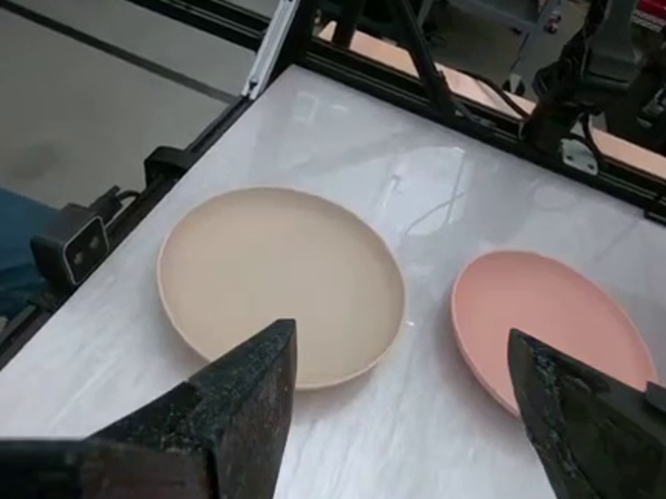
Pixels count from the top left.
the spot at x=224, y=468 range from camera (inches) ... 2.6
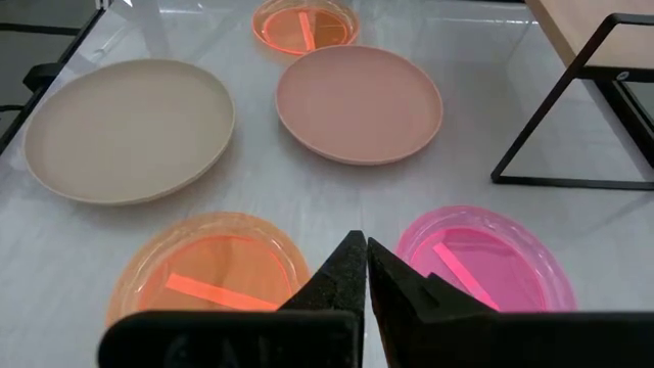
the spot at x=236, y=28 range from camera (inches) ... 18.9
